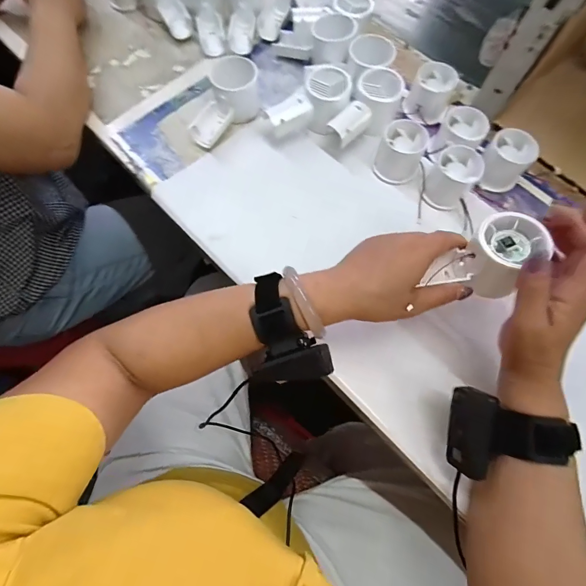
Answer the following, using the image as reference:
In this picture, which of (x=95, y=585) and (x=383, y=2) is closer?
(x=95, y=585)

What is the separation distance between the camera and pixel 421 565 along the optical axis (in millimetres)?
394

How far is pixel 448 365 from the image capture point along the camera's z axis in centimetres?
37.3

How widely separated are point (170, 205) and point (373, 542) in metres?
0.489

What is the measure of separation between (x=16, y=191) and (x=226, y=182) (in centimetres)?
31.0

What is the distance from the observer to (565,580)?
0.812 ft

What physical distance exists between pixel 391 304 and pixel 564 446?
17.4cm

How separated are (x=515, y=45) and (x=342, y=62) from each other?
0.669 ft

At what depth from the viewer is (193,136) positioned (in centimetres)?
43.9

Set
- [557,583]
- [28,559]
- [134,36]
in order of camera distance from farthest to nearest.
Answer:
[134,36], [557,583], [28,559]

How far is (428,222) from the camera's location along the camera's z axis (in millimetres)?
412

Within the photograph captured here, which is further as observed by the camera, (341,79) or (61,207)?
(61,207)

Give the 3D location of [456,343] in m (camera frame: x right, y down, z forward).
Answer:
(0.179, 0.055, 0.377)

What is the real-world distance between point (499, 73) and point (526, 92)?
0.207 metres

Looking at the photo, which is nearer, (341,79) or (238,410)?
(341,79)

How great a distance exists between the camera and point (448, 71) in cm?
44.4

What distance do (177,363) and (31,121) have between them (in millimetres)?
342

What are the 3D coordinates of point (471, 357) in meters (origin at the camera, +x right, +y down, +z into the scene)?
(0.190, 0.068, 0.367)

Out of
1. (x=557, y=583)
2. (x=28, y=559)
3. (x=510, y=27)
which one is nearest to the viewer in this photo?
(x=28, y=559)

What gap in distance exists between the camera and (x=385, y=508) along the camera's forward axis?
1.464 feet

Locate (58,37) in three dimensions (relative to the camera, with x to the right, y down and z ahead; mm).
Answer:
(-299, -325, 438)

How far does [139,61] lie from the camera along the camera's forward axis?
49.7cm

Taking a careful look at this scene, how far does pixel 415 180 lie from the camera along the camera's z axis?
1.408ft
